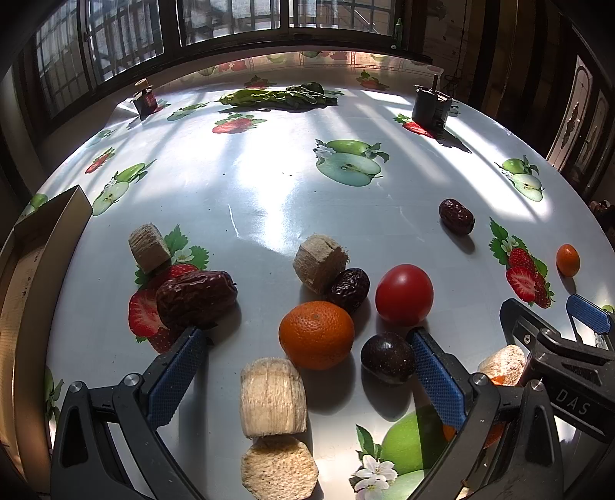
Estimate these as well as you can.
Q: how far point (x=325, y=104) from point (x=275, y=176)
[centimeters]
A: 22.5 centimeters.
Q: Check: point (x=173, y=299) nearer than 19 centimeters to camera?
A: Yes.
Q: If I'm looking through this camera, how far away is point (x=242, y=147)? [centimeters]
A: 22.4 centimeters.
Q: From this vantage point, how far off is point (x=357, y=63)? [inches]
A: 16.0 inches.
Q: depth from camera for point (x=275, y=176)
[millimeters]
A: 189 millimeters.
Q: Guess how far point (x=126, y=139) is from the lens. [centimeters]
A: 30.1 centimeters.
